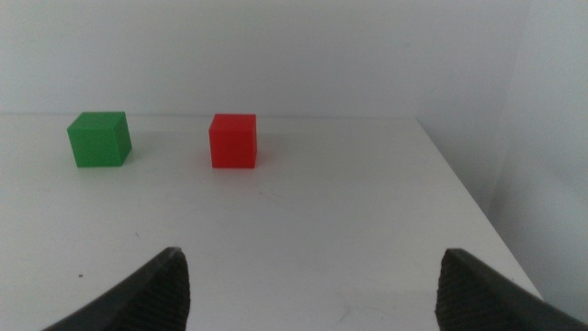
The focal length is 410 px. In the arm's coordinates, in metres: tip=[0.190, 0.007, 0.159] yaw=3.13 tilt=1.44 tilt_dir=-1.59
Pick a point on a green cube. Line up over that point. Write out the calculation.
Green cube: at (98, 134)
Spot straight below the gripper: below the picture
Gap right in the picture ≈ -0.227 m
Gap up in the picture ≈ 0.352 m
Picture right, in the arm's axes = (cos(yaw), sin(yaw)) = (cos(3.13), sin(3.13)) = (-1.000, 0.012)
Picture up, in the arm's axes = (-sin(yaw), cos(yaw)) = (-0.012, -1.000)
Move = gap right × picture right + gap up × picture up = -0.227 × (-1.000, 0.012) + 0.352 × (-0.012, -1.000) = (0.223, -0.355) m
Target = tip + move = (0.190, 0.007) + (0.223, -0.355) = (0.413, -0.348) m
Length of the move = √(0.223² + (-0.355)²) = 0.419 m
Lined up before moving (within 0.02 m)? 0.419 ≥ 0.02, so no
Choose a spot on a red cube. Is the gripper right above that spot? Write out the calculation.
Red cube: at (231, 131)
Spot straight below the gripper: below the picture
Gap right in the picture ≈ -0.073 m
Gap up in the picture ≈ 0.346 m
Picture right, in the arm's axes = (cos(yaw), sin(yaw)) = (cos(3.13), sin(3.13)) = (-1.000, 0.012)
Picture up, in the arm's axes = (-sin(yaw), cos(yaw)) = (-0.012, -1.000)
Move = gap right × picture right + gap up × picture up = -0.073 × (-1.000, 0.012) + 0.346 × (-0.012, -1.000) = (0.069, -0.347) m
Target = tip + move = (0.190, 0.007) + (0.069, -0.347) = (0.259, -0.340) m
Length of the move = √(0.069² + (-0.347)²) = 0.354 m
Lined up (within 0.02 m)? 0.354 ≥ 0.02, so no
